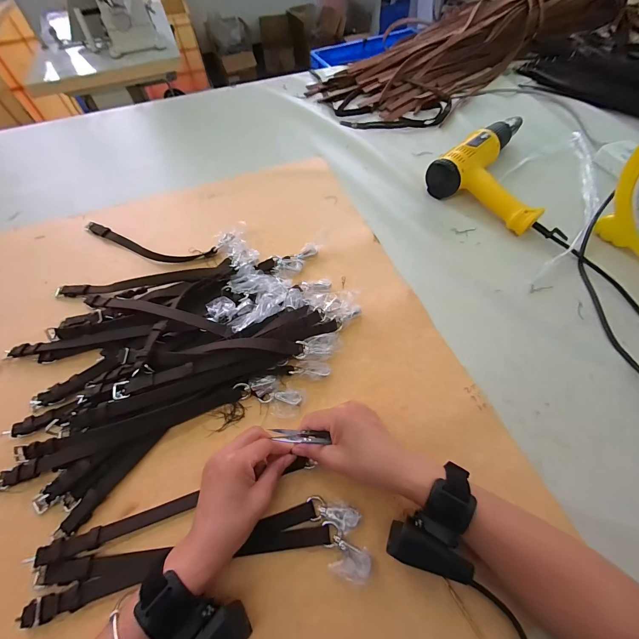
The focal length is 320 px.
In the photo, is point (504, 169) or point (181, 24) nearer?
point (504, 169)

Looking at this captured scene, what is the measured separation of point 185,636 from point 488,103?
105.0cm

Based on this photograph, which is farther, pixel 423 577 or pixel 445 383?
pixel 445 383

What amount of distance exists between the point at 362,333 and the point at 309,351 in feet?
0.274

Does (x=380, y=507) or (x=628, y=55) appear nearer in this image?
(x=380, y=507)

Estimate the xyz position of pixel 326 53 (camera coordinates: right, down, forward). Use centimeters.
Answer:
(3.4, -137.8, 164.0)

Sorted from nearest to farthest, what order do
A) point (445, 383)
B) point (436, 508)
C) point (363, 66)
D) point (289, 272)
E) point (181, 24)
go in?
point (436, 508) < point (445, 383) < point (289, 272) < point (363, 66) < point (181, 24)

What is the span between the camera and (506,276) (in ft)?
1.595

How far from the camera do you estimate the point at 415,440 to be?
1.231 ft

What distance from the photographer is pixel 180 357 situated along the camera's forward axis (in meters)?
0.402

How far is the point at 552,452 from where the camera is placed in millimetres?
349

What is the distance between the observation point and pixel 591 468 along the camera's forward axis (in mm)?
332

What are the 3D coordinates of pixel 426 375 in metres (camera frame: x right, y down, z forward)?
(0.138, 0.072, 0.409)

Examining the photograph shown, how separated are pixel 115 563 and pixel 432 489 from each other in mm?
326

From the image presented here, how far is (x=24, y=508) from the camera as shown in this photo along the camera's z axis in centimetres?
35.2

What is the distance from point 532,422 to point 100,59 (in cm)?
171.3

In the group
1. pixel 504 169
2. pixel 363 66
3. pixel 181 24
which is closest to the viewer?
pixel 504 169

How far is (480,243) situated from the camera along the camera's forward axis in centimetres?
52.7

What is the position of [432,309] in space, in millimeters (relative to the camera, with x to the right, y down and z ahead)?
(180, -15, 507)

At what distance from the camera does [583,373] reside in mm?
401

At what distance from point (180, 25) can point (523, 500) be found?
281.4 centimetres

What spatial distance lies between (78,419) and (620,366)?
662mm

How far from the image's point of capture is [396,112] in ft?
2.481
